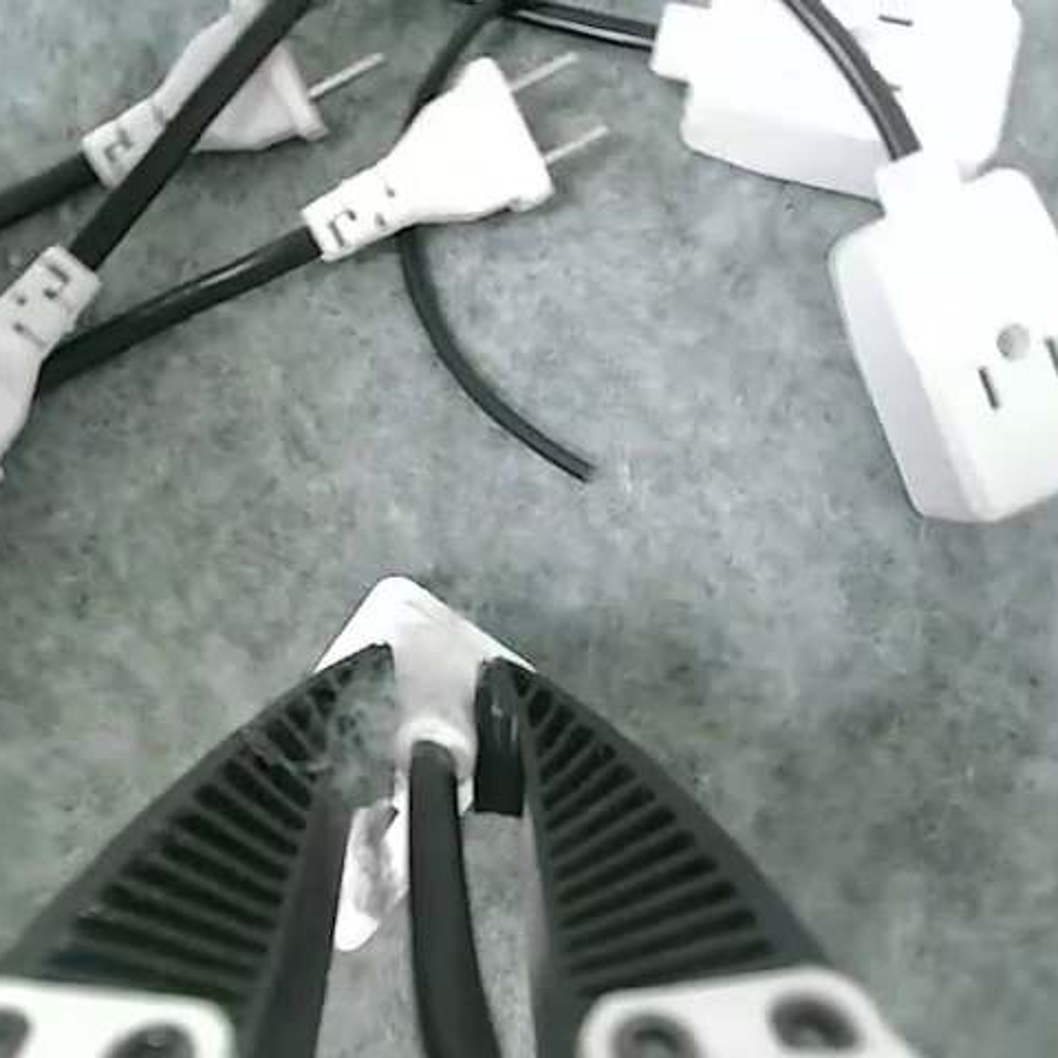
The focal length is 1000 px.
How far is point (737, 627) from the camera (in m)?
0.17
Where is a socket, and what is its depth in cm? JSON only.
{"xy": [977, 362], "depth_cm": 15.4}
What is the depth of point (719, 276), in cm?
17.7
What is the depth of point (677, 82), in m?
0.18
